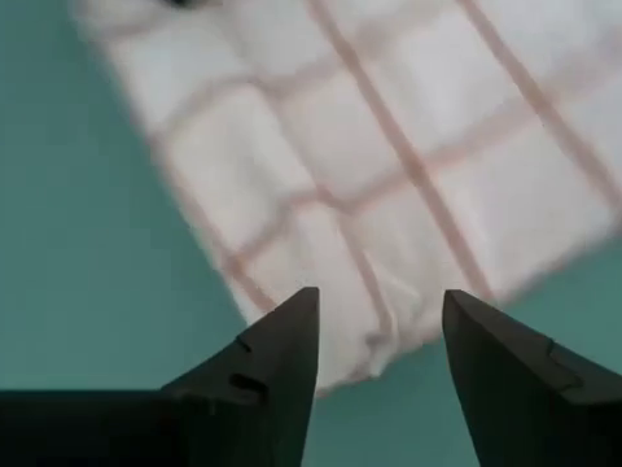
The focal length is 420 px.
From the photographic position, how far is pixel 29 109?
10.11 inches

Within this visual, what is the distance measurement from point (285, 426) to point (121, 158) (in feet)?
0.667

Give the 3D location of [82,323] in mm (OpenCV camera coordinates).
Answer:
(-117, 46, 223)

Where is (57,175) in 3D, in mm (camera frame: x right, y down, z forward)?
(-141, -32, 243)

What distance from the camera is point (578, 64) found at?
17.6cm

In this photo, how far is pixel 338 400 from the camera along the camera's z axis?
0.599 ft

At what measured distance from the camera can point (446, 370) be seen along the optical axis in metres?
0.173

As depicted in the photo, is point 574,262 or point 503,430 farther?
point 574,262

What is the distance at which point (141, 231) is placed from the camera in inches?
8.79

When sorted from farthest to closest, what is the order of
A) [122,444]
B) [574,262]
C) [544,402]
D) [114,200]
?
1. [114,200]
2. [574,262]
3. [544,402]
4. [122,444]

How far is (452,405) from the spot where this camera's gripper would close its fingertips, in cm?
9.1

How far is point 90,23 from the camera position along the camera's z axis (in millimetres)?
247

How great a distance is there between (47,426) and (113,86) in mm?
244

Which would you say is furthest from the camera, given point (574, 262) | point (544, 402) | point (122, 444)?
point (574, 262)

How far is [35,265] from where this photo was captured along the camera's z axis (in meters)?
0.236

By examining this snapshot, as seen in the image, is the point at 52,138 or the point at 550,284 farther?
the point at 52,138

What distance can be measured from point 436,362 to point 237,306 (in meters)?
0.093

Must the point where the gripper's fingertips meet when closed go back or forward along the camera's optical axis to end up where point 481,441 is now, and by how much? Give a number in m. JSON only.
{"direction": "back", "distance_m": 0.027}

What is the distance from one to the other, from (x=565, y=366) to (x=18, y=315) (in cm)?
26.1

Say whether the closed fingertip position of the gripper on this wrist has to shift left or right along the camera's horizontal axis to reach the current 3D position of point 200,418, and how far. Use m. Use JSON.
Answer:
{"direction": "left", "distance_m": 0.029}

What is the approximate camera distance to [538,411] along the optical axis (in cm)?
6.1

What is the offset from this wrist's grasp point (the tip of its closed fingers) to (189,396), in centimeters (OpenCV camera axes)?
(-2.9, -0.4, -7.0)

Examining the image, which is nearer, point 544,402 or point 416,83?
point 544,402

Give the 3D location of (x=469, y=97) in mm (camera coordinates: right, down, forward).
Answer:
(72, -61, 184)

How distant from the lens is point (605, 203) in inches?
6.45

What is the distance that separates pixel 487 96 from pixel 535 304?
9.3 cm

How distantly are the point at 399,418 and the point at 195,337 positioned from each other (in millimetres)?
102
